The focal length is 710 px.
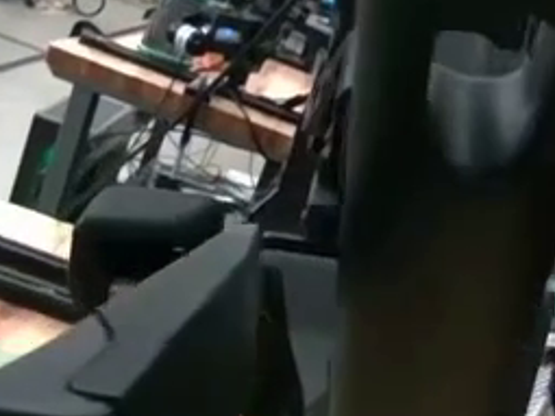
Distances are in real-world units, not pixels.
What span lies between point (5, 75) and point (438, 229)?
187.24 inches

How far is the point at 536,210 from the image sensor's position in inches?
3.78

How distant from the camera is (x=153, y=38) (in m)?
2.029

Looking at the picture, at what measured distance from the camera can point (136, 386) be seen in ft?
0.213

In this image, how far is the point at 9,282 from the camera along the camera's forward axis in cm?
70.2

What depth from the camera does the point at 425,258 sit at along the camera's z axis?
105 millimetres

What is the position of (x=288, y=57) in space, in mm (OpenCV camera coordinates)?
(38, -474, 2199)

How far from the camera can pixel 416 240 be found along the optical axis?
0.341ft

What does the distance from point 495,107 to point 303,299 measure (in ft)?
0.414

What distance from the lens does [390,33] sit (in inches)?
3.32

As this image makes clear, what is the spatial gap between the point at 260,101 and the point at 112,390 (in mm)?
1893

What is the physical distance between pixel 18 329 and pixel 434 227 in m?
0.616

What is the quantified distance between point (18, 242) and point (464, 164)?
753 mm

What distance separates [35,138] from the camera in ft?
7.669

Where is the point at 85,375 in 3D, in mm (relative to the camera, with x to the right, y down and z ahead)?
(-17, 15, 67)

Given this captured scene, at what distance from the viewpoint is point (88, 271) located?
221 millimetres

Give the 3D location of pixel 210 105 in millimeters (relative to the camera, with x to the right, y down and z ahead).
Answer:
(-173, -273, 1875)
